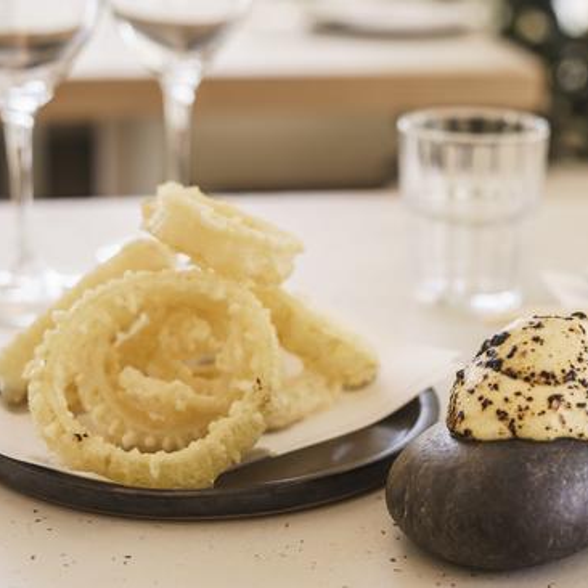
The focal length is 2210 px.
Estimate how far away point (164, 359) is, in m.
0.86
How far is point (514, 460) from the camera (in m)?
0.75
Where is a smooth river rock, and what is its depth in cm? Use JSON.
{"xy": [540, 485], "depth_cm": 74.6}
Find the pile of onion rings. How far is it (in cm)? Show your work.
Position in the image: (180, 349)
Endpoints: (7, 400), (306, 304)
Span in pixels = sqrt((306 - 7)**2 + (400 - 304)**2) = 314 px
Physical span ~ 11.9 cm
Depth = focal length * physical span / span in pixels = 2210 * 11.9 / 314 = 83.8 cm
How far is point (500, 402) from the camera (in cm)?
76.4
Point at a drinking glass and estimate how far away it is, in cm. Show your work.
Position in the image: (471, 200)
Endpoints: (469, 309), (473, 108)
Span in pixels = sqrt((473 - 469)**2 + (309 - 108)**2) = 201 px
Physical span ~ 10.1 cm
Depth = focal length * physical span / span in pixels = 2210 * 10.1 / 201 = 111.0 cm
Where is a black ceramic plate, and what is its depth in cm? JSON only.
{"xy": [241, 482], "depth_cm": 81.2}
